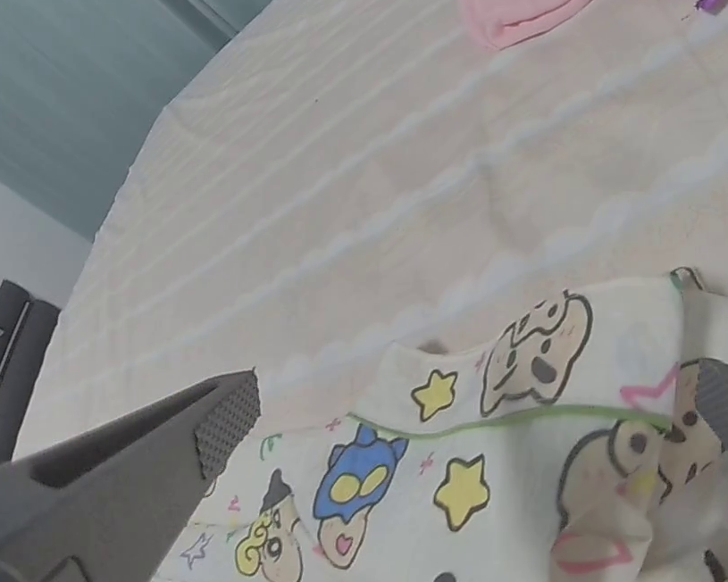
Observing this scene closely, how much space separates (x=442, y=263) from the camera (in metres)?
0.236

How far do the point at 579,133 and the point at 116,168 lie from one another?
2.182 metres

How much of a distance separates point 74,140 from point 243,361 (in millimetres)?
2025

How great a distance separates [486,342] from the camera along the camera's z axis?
19.8 cm

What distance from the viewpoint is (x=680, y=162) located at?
15.5cm

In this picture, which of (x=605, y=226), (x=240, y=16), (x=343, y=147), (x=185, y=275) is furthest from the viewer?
(x=240, y=16)

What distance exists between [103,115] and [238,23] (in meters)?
0.753

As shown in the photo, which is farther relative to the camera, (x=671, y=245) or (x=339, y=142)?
(x=339, y=142)

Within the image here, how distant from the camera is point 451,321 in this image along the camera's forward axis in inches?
8.57

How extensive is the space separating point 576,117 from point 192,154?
69.9cm

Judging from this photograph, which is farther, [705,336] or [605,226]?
[605,226]

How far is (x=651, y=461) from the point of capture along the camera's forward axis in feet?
0.357

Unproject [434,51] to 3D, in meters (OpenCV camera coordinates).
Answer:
(0.053, -0.192, 0.336)

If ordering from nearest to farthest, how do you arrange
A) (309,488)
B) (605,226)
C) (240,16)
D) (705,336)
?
(705,336) → (605,226) → (309,488) → (240,16)

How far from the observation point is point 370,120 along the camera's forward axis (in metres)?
0.358

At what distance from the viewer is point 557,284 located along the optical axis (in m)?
0.181

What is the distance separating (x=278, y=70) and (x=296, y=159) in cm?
31.0

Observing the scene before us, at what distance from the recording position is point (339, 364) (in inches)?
10.19

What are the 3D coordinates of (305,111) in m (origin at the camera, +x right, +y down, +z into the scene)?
(-0.068, -0.189, 0.477)

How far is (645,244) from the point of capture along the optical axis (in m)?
0.158

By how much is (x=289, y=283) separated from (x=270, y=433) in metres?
0.104

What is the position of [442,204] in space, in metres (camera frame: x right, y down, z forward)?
(0.044, -0.047, 0.254)

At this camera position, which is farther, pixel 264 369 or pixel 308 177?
pixel 308 177
